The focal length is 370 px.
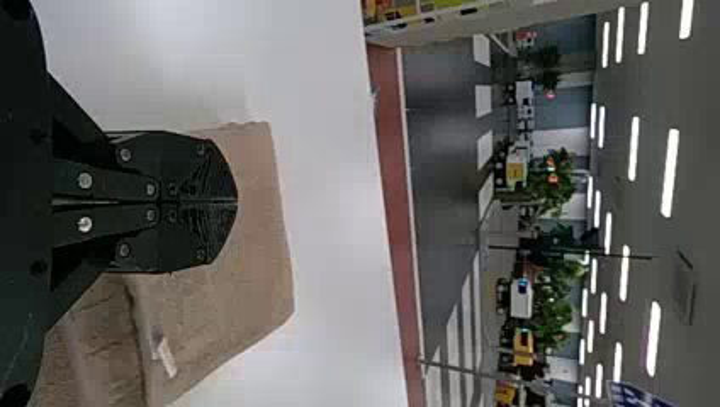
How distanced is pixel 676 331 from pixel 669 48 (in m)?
3.966

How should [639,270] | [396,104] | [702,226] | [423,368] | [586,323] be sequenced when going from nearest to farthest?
[396,104] < [423,368] < [702,226] < [639,270] < [586,323]

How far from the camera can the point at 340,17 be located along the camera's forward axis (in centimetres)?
49.4

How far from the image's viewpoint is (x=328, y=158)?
472 mm

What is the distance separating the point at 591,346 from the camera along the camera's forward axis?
920.9cm

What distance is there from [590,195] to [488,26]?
29.778 feet

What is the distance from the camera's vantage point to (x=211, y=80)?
12.04 inches

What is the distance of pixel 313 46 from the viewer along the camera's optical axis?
43.8 centimetres

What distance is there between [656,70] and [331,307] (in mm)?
7420

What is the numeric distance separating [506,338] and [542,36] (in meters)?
8.251

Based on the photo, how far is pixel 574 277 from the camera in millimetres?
9515

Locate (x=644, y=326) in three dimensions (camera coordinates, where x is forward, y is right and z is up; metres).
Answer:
(6.047, 4.723, -2.074)

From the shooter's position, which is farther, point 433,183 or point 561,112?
point 561,112

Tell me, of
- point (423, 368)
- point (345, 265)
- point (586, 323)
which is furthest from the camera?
point (586, 323)

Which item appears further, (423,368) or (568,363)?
(568,363)

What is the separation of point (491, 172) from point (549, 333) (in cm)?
462.1

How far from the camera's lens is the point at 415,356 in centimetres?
342.5

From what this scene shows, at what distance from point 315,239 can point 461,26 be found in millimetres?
2232

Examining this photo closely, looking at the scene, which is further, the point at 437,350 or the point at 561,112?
the point at 561,112

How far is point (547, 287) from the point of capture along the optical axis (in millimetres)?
9604

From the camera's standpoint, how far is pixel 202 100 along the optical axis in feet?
0.981

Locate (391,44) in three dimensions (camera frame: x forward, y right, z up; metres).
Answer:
(2.658, 0.226, 1.140)

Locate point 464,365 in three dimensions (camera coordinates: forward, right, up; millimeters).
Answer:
(5121, 1458, -2293)
